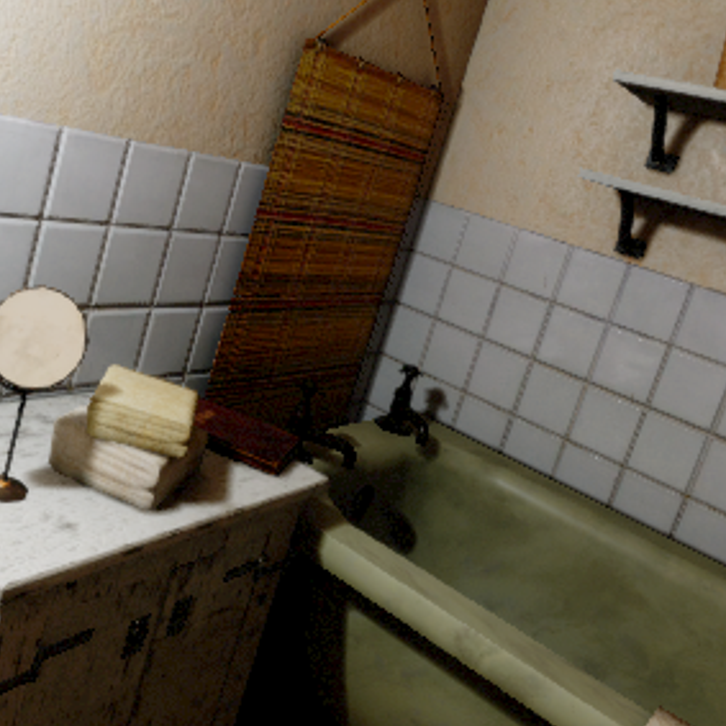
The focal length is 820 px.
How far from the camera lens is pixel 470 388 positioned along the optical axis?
272cm

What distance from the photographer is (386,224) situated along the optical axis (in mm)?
2531

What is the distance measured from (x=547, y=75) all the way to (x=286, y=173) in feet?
3.21

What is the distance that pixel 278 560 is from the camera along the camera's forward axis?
1.80 metres

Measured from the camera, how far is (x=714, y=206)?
1.98m

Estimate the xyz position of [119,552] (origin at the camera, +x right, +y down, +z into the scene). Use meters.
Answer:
(-0.38, 0.29, 1.28)

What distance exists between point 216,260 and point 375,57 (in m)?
0.74

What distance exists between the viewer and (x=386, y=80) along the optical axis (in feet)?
7.29

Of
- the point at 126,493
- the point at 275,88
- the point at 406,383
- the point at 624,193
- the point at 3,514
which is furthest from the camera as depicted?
the point at 406,383

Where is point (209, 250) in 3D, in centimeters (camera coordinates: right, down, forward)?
(-38, -28, 194)

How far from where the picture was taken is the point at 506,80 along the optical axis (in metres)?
2.56

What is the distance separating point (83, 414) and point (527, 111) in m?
1.73

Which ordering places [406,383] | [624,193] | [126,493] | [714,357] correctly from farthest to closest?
1. [406,383]
2. [714,357]
3. [624,193]
4. [126,493]

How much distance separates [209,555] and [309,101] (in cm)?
110

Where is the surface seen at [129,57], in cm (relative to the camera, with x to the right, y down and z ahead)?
(-46, -60, 152)

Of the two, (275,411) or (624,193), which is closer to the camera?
(624,193)

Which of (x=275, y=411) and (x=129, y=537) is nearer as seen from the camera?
(x=129, y=537)

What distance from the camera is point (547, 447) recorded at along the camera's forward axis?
2.61 metres

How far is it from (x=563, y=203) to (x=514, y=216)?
0.51 feet

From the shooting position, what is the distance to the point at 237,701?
191 centimetres

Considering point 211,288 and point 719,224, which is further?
point 719,224

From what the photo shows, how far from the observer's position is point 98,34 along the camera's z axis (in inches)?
56.7

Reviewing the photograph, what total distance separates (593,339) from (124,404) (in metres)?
1.57
